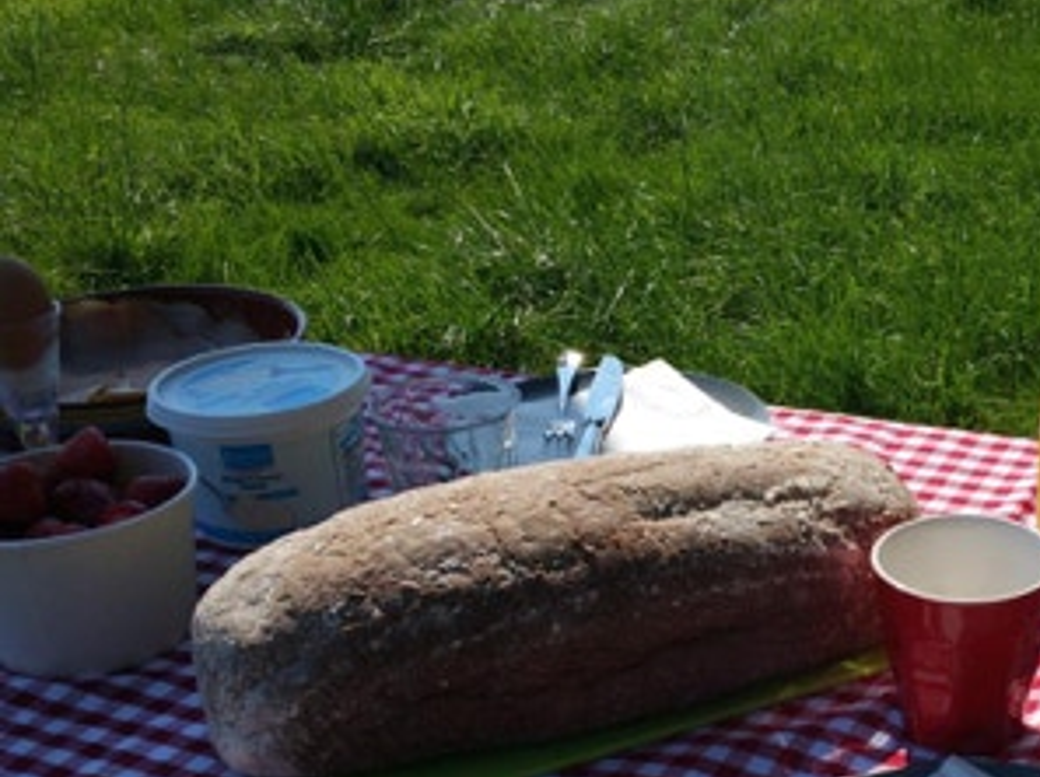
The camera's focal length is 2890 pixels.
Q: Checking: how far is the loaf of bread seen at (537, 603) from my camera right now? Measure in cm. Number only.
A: 126.1
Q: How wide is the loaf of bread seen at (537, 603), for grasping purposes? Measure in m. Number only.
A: 0.117
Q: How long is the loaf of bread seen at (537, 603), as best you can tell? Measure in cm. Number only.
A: 32.0
